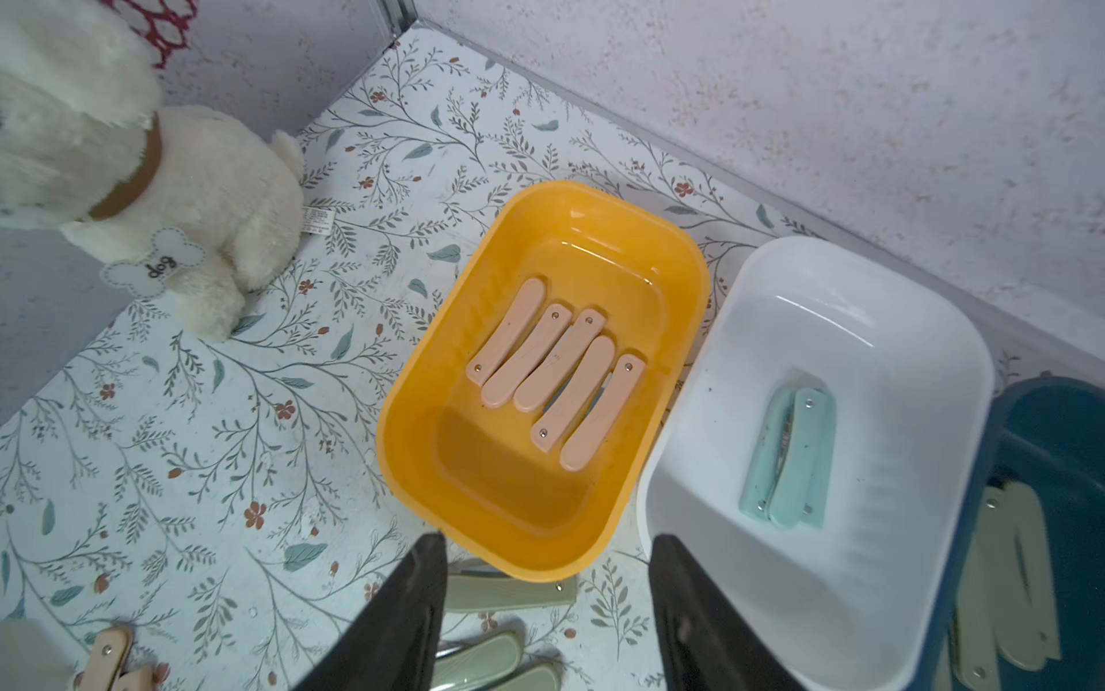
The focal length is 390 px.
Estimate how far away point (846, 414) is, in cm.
30.1
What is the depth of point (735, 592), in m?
0.27
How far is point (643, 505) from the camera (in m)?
0.23
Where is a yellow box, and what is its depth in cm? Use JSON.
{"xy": [527, 514], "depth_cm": 29.1}
